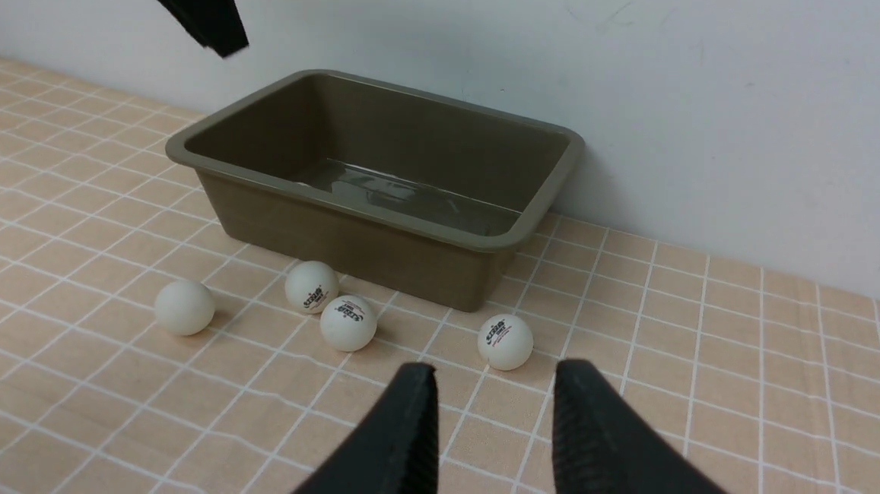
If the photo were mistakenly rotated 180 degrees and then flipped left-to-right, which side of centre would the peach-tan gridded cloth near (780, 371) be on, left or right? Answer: right
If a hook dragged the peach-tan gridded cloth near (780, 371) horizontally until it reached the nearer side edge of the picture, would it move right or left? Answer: right
